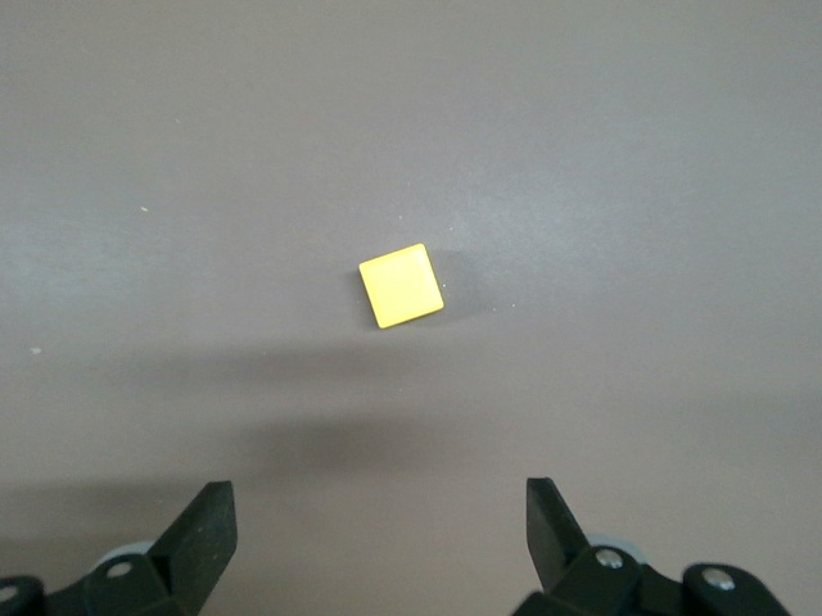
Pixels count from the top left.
Input: Along the approach direction, how far must the gripper still advance to reach the yellow block (centimeters)?
Output: 21.1 centimeters
Input: The yellow block, left or right of the fingertips, and how much (centimeters)?
Output: 0.3 centimeters to the right
Input: how far up or down should you move the gripper, in its own frame, to line up on the yellow block (centimeters)?
Output: 5.6 centimeters up
